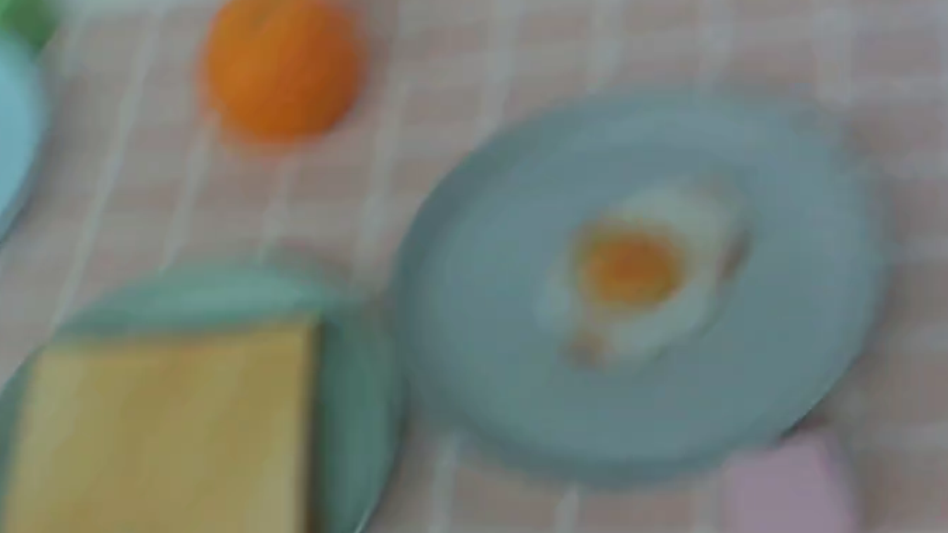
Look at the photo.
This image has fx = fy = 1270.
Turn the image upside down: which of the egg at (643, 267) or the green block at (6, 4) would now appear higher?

the egg

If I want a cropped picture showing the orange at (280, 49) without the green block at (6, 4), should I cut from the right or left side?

left

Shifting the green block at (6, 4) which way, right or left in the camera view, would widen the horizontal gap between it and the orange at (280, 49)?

left

